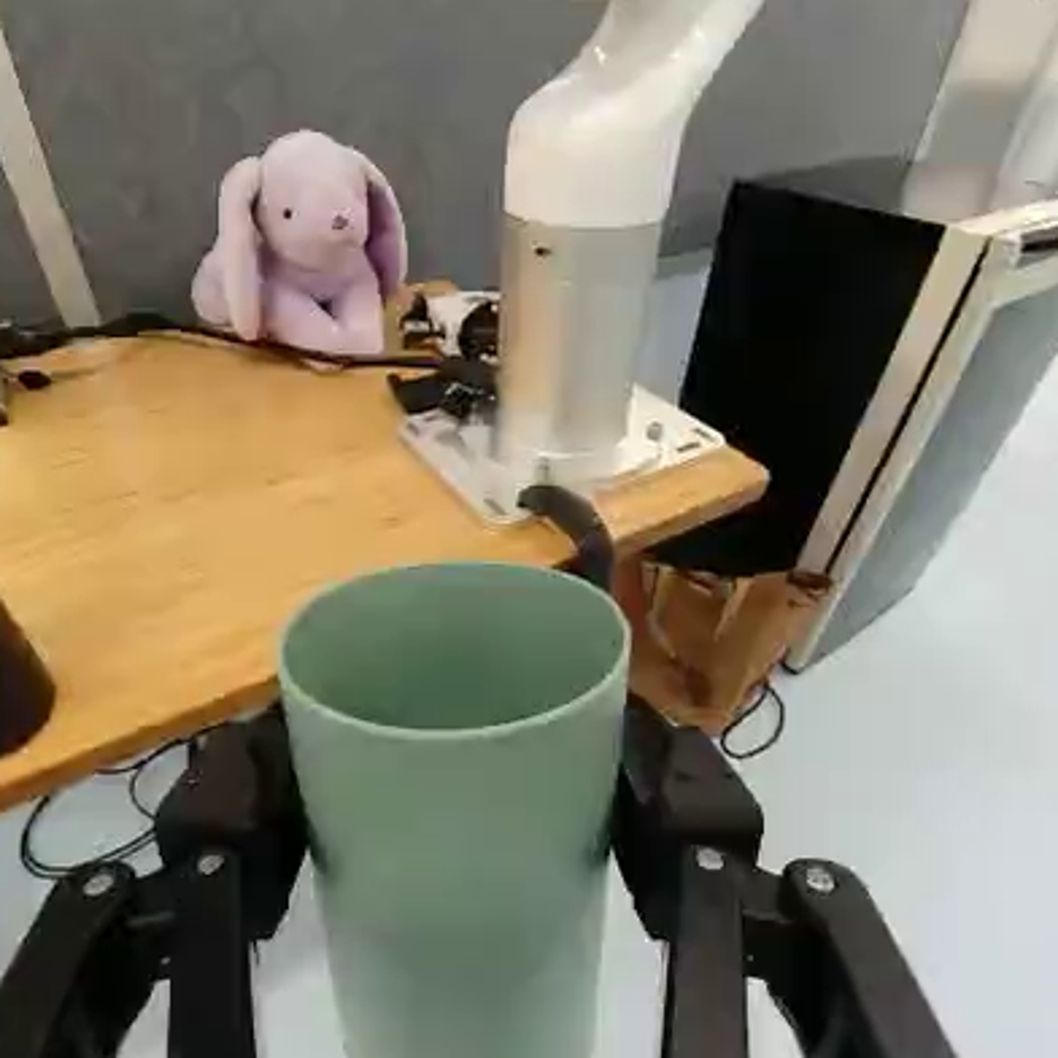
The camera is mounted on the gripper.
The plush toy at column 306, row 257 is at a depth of 25.5 inches.
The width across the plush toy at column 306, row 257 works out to 7.6 inches.
